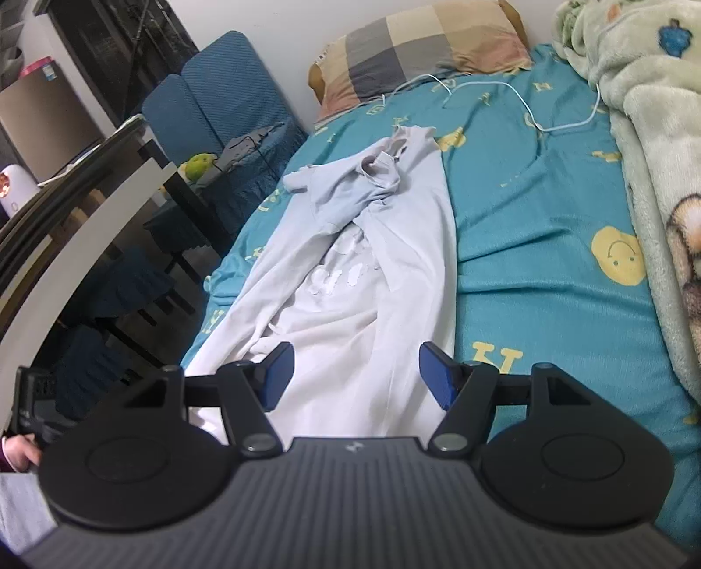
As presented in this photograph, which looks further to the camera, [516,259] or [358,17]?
[358,17]

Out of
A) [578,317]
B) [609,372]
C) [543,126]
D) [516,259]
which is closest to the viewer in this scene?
[609,372]

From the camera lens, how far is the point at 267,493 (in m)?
0.043

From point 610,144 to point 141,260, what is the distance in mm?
1498

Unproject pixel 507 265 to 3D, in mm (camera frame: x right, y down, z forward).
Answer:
(142, -6, 282)

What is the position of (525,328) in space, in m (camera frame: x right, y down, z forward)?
(0.137, 0.045, 0.234)

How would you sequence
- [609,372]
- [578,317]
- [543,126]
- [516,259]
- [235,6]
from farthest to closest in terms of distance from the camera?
[235,6]
[543,126]
[516,259]
[578,317]
[609,372]

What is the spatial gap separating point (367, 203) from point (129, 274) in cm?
113.4

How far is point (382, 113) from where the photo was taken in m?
0.766

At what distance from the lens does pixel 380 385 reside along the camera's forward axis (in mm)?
218

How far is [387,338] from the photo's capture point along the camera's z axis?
24.6 cm

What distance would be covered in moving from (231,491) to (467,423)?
4.9 cm

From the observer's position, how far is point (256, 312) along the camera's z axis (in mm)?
358

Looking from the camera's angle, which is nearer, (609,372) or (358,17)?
(609,372)

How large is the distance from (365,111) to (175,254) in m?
1.163

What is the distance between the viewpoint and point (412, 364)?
0.216m

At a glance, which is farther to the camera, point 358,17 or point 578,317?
point 358,17

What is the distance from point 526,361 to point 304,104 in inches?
55.02

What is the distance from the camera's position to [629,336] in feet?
0.608

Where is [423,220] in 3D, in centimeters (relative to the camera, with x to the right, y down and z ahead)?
(7.0, -5.4, 33.3)

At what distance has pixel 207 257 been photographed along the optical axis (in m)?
1.615

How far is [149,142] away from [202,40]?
78.4 cm

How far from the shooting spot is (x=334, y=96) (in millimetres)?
968
